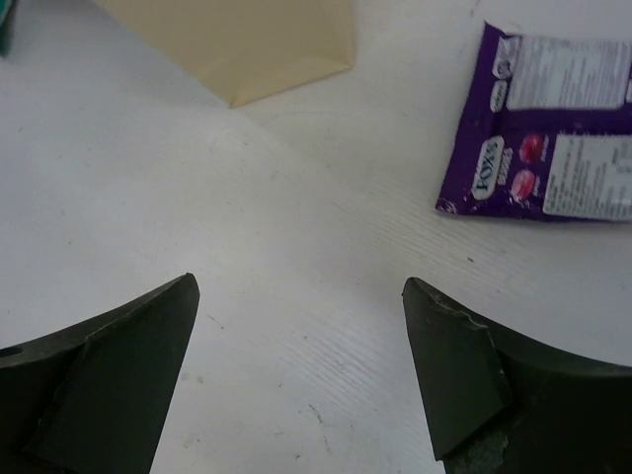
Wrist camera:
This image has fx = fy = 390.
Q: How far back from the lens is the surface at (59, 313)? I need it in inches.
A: The depth is 14.6 in.
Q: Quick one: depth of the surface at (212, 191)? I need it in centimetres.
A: 33.4 cm, roughly.
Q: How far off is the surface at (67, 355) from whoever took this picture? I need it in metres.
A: About 0.074 m from the camera.
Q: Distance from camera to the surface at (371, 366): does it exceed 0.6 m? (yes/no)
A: no
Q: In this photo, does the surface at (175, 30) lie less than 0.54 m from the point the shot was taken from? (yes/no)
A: yes
